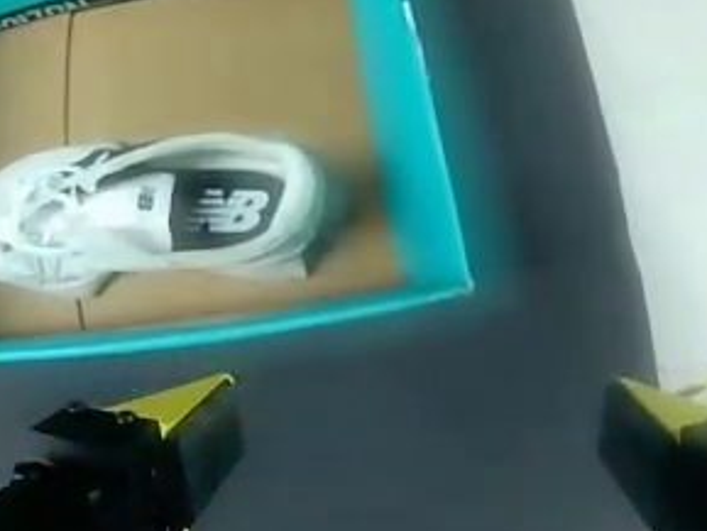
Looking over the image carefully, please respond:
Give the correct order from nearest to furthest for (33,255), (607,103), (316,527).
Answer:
1. (33,255)
2. (316,527)
3. (607,103)

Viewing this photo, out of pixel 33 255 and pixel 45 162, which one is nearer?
pixel 33 255

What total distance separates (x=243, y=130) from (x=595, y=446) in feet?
1.310

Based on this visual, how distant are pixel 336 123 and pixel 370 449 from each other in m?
0.255

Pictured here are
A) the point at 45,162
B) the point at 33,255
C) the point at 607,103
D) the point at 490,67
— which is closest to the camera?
the point at 33,255

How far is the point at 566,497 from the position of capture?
400 mm

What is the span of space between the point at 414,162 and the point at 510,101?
0.178 m

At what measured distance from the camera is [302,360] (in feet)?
1.270

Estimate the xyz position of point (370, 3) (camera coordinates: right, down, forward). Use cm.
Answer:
(0.8, -17.7, 32.0)

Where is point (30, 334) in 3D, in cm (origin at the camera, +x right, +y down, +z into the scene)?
(-26.3, 6.3, 35.8)

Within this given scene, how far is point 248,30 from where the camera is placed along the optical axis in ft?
1.271

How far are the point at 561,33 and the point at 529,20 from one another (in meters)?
0.034

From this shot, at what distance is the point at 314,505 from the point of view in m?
0.382

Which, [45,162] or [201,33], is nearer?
[45,162]

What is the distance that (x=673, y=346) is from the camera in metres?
1.249

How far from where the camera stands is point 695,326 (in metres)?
1.260

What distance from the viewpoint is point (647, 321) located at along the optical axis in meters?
0.417

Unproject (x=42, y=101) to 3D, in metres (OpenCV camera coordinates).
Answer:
(-0.271, -0.127, 0.369)

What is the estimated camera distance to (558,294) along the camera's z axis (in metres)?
0.407

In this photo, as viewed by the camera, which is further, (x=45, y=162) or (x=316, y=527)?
(x=316, y=527)

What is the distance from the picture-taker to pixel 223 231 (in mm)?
335

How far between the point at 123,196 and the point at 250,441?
0.667 feet

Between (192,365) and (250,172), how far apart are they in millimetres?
154
